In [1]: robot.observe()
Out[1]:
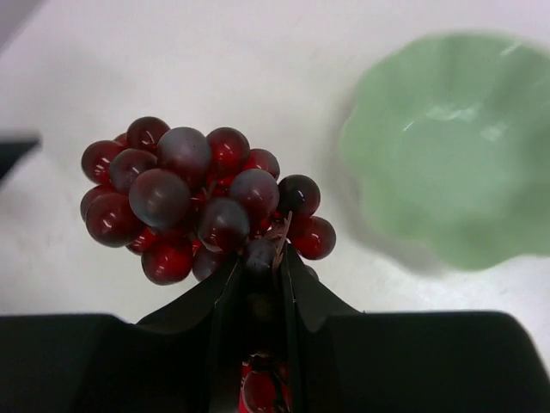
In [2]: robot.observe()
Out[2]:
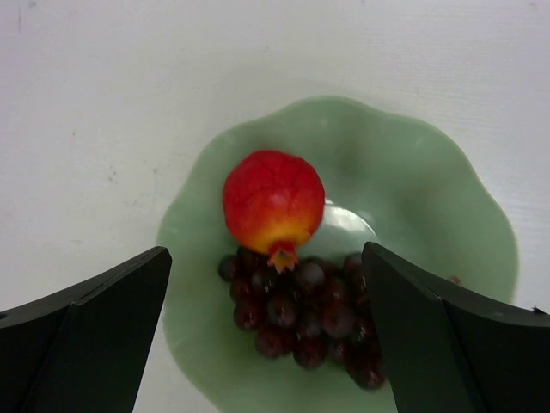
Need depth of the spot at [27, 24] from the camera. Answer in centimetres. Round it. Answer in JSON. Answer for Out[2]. {"answer_cm": 34}
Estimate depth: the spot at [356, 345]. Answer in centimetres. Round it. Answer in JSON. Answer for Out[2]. {"answer_cm": 21}
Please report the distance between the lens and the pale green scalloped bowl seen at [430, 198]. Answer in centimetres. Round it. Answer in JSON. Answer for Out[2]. {"answer_cm": 24}
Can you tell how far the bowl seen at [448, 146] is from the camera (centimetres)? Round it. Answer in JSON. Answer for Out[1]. {"answer_cm": 35}
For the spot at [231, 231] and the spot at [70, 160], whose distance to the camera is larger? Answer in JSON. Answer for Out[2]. {"answer": "spot at [70, 160]"}
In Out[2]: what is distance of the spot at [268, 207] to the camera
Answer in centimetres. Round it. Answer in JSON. {"answer_cm": 20}
